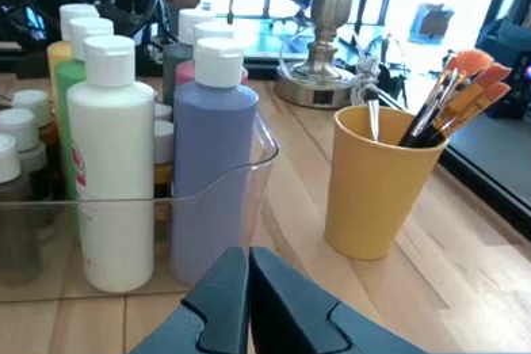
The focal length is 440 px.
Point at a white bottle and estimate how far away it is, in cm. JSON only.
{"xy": [110, 101], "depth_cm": 22.9}
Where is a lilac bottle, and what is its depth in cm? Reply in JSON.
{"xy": [214, 102], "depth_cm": 24.3}
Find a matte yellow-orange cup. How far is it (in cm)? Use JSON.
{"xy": [381, 171], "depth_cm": 30.2}
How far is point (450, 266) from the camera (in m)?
0.356
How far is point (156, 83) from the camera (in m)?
0.698
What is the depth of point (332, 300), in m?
0.076
